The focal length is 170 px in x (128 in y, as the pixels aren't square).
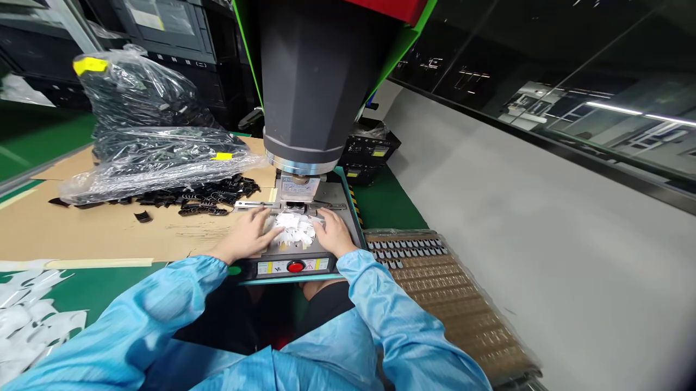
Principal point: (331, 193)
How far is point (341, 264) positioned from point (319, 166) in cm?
29.2

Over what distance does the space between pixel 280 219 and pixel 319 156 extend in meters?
0.301

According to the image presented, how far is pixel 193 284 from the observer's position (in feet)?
0.897

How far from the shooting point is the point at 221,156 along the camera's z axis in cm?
55.3

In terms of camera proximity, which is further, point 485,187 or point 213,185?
point 485,187

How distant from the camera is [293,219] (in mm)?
493

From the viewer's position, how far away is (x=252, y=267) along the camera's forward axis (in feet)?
1.376

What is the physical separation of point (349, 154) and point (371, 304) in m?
1.418

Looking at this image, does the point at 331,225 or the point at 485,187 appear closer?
the point at 331,225

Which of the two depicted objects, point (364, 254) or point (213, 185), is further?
point (213, 185)

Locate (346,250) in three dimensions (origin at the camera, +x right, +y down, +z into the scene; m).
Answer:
(0.035, 0.177, 0.409)

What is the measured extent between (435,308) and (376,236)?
105.8 cm

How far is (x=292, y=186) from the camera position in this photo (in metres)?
0.394

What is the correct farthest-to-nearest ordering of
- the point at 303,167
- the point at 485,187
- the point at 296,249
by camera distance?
the point at 485,187 → the point at 296,249 → the point at 303,167

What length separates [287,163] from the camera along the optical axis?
32.7 cm

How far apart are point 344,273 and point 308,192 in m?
0.256

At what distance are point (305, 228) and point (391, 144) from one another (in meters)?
1.432

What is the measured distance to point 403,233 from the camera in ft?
3.154

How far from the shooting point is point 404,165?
7.577ft

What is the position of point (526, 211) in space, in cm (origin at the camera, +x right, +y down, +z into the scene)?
(182.8, 22.4, 163.1)

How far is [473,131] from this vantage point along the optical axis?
1508mm

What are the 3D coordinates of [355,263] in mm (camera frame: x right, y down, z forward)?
(52, 200, 375)

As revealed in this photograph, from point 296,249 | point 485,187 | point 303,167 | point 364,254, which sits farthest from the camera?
point 485,187
